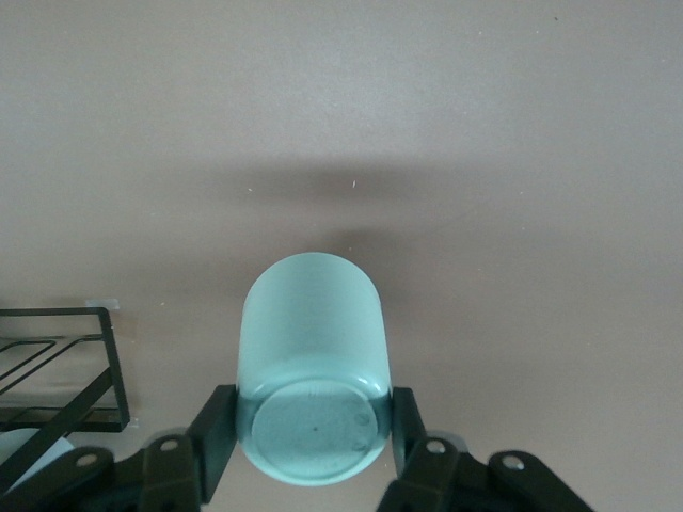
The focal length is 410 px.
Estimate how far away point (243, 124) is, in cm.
33.7
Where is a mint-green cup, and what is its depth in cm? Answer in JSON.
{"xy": [314, 383], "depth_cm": 14.0}
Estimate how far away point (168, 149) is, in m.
0.344
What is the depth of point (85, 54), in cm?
32.3
